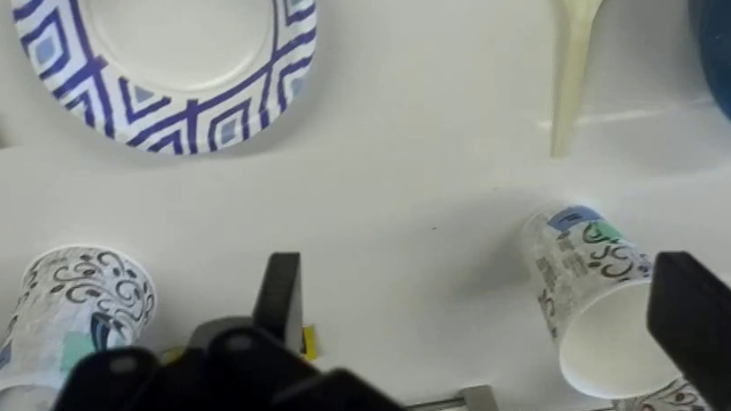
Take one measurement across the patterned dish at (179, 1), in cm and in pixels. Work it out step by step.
Physical size: about 14.9 cm
Opposite edges: (12, 11), (315, 11)
Size in pixels = 315 - 12 = 303 px
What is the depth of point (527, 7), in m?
0.384
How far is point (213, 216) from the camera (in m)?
0.431
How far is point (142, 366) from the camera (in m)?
0.107
